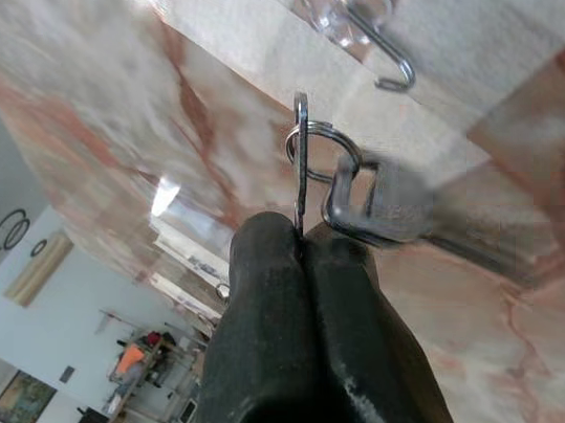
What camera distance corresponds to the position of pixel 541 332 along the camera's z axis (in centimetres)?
17.2

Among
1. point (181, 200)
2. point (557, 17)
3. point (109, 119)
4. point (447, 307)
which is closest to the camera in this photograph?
point (557, 17)

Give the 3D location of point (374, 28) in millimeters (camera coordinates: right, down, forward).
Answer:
(22, -43, 103)

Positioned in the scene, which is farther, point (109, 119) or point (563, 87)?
point (109, 119)

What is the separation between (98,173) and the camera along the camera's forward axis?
340 millimetres

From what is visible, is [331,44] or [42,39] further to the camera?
[42,39]

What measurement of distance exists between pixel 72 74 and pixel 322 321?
215mm

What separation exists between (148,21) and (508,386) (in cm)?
24.6

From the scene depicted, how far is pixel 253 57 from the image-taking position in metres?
0.133

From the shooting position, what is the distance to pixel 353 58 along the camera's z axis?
0.366 feet

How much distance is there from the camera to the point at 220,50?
0.139 meters

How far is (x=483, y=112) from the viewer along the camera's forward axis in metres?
0.104

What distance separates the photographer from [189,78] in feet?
0.535

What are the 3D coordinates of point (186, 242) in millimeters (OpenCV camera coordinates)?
(-81, 26, 356)

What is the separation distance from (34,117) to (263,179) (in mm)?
222

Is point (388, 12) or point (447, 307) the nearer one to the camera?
point (388, 12)

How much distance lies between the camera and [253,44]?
129mm

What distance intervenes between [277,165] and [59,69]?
13.9 centimetres

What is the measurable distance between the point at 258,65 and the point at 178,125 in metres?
0.077

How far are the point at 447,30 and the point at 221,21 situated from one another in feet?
0.220

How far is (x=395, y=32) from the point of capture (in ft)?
0.329

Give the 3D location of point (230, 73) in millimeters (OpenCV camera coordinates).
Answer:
(-18, -47, 146)

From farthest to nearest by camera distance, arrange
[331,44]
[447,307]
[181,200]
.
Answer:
[181,200] > [447,307] > [331,44]
